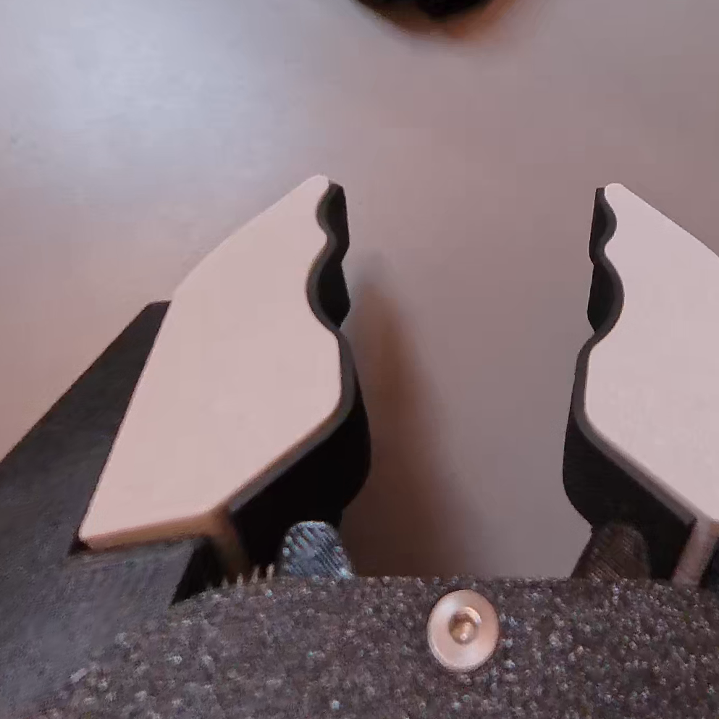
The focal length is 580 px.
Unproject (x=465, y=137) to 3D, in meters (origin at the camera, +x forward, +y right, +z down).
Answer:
(0.168, 0.033, -0.068)

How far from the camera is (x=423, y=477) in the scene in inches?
5.88

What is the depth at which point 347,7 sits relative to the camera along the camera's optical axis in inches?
7.05

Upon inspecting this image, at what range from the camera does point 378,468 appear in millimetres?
150

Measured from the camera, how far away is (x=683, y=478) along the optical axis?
0.064 m

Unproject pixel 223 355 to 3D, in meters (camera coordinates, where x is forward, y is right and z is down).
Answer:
(0.087, -0.017, -0.002)

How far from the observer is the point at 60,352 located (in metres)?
0.159

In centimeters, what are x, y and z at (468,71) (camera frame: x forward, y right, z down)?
(17.3, 3.5, -9.3)

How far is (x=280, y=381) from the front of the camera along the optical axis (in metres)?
0.082

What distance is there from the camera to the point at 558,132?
16.7cm

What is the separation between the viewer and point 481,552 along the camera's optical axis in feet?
0.477

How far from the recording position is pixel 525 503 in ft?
0.482

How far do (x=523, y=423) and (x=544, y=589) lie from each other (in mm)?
98
